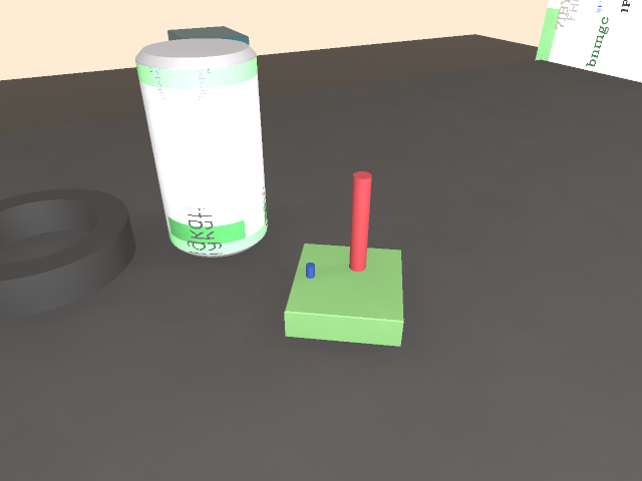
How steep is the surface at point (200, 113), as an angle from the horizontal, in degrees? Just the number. 90
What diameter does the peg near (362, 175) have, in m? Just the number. 0.009
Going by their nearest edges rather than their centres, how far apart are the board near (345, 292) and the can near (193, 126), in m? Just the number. 0.037
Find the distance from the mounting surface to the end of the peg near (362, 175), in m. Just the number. 0.056
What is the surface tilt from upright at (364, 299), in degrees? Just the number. 90
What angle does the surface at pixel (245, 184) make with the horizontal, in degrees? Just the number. 90
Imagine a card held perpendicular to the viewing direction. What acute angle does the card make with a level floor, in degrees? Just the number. 58
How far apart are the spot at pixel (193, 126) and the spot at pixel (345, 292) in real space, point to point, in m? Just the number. 0.120
